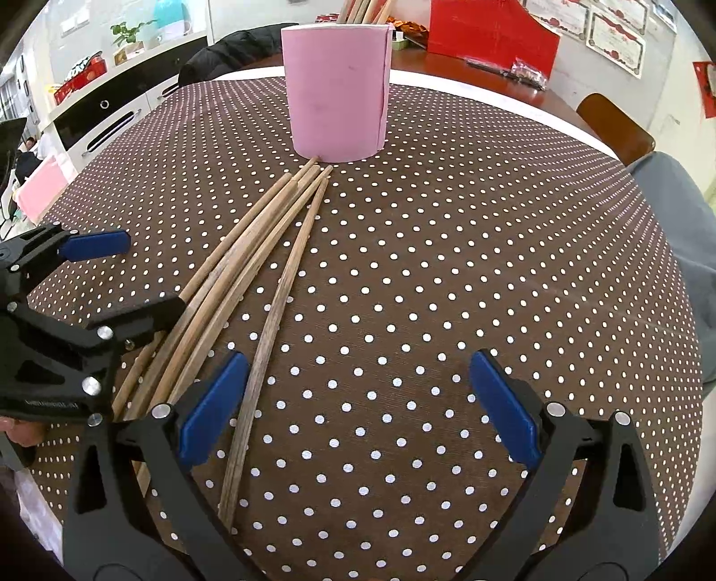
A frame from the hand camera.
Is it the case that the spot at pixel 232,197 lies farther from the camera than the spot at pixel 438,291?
Yes.
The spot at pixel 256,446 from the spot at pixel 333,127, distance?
About 20.2 centimeters.
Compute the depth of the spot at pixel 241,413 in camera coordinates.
About 10.2 centimeters.
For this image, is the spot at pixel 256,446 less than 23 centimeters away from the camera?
Yes.
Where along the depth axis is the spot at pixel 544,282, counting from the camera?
About 14.3 centimeters.
